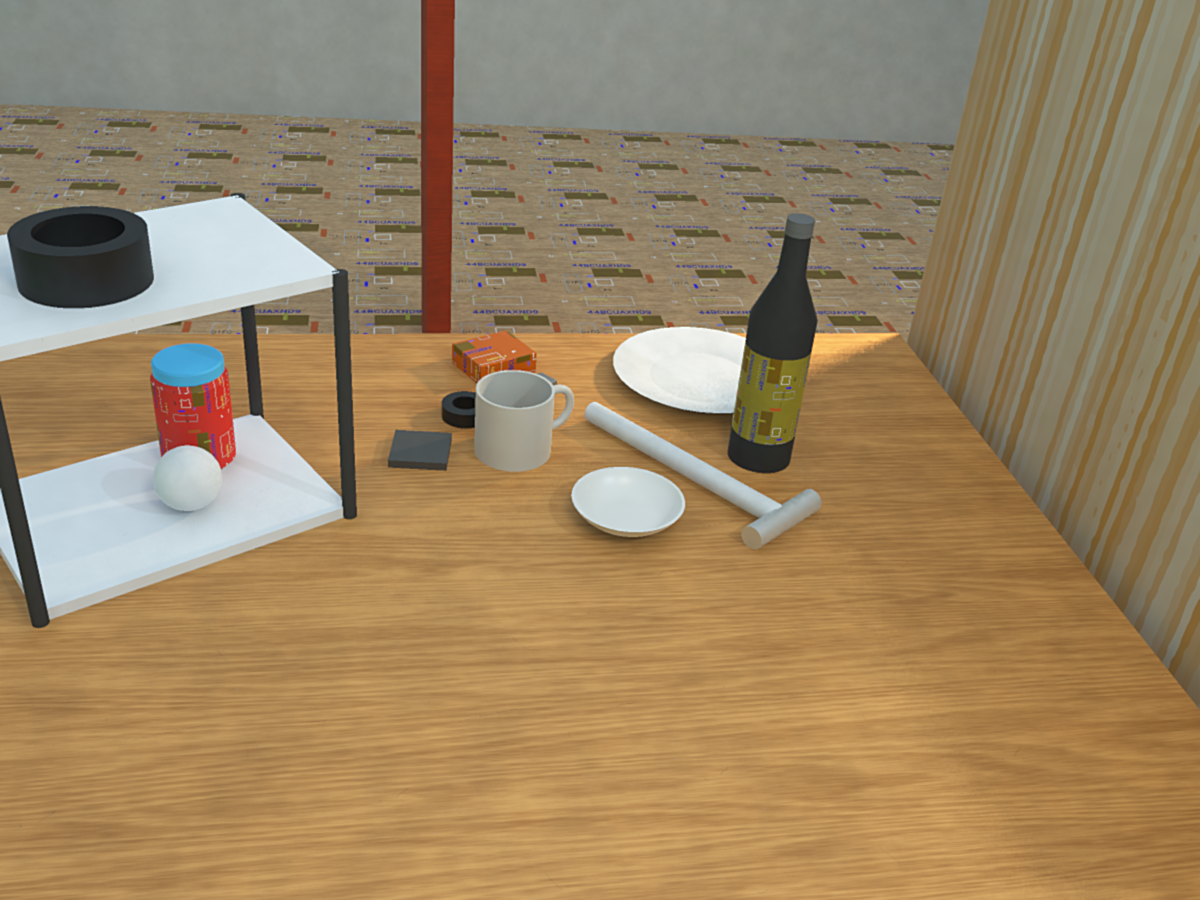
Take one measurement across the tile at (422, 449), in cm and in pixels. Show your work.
Real size ≈ 6.7 cm
Opposite edges: (391, 448), (449, 451)
Apparent size = sqrt((449 - 391)^2 + (451 - 448)^2) = 58 px
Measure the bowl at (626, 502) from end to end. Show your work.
Real size ≈ 12.1 cm
Opposite edges: (573, 502), (684, 502)
Apparent size = 684 - 573 = 111 px
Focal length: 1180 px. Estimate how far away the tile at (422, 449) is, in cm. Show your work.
Distance from the camera = focal length * real size / apparent size = 1180 * 6.7 / 58 = 136.3 cm
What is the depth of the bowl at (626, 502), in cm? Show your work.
Distance from the camera = focal length * real size / apparent size = 1180 * 12.1 / 111 = 128.6 cm
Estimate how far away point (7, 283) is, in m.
1.034
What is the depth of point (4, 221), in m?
3.520
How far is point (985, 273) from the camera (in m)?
1.530
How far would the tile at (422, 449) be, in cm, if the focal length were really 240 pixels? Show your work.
Distance from the camera = focal length * real size / apparent size = 240 * 6.7 / 58 = 27.7 cm
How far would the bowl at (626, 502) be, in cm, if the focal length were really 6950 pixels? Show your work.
Distance from the camera = focal length * real size / apparent size = 6950 * 12.1 / 111 = 757.6 cm
